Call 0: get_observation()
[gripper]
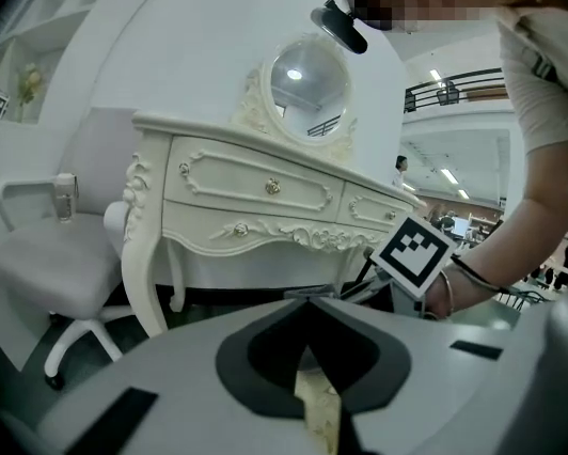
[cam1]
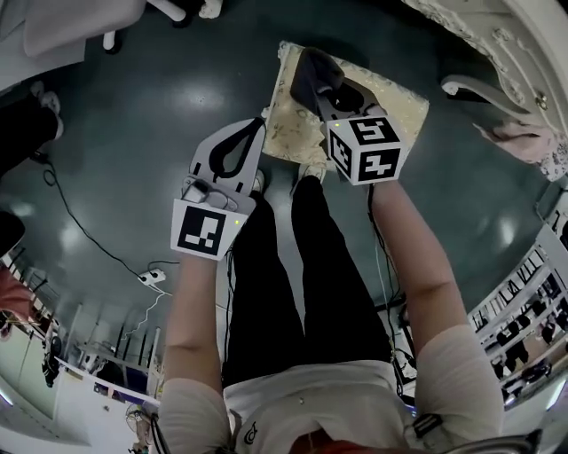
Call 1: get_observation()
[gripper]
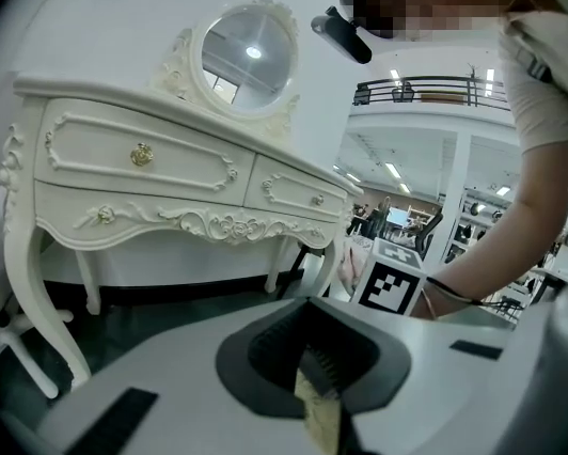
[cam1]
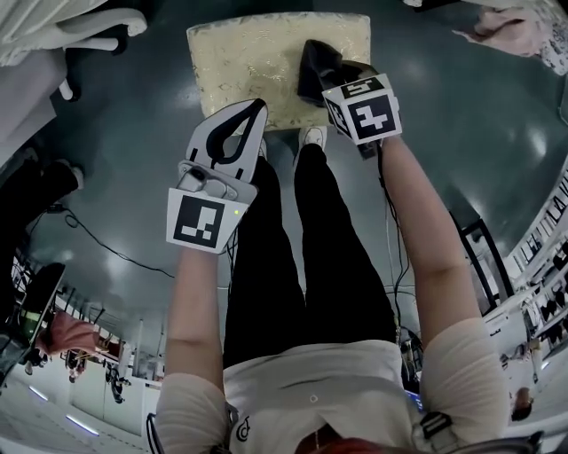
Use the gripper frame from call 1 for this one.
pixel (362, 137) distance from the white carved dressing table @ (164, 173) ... 4176 millimetres
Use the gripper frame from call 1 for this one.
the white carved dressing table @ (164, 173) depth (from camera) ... 224 millimetres
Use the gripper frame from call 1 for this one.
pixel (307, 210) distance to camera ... 450 millimetres
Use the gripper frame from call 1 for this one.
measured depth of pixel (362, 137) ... 3237 millimetres
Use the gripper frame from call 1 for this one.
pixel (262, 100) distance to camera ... 640 millimetres
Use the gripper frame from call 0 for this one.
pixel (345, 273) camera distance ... 977 millimetres
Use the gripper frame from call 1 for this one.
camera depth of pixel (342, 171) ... 4856 millimetres
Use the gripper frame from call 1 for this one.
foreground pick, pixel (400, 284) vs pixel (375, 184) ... pixel (400, 284)
